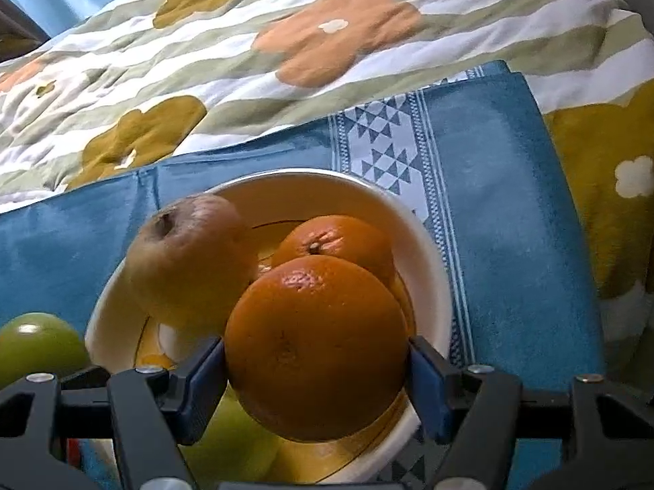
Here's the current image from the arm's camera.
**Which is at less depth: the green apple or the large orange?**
The large orange

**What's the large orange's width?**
1.9 inches

